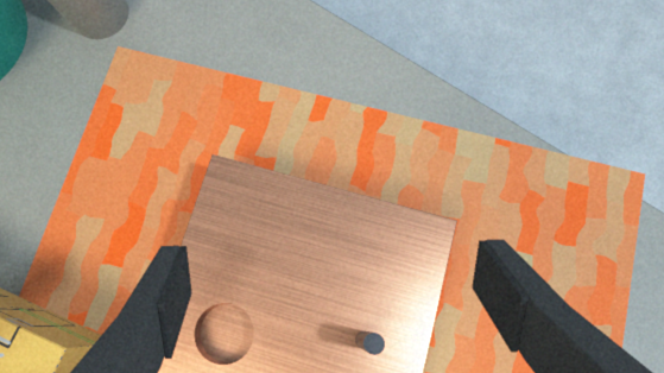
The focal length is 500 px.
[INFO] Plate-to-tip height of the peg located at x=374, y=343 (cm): 5 cm
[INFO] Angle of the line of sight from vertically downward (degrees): 15 degrees
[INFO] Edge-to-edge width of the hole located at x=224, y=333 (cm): 4 cm
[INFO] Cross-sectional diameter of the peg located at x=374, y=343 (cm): 1 cm
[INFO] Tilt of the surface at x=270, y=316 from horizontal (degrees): 0 degrees
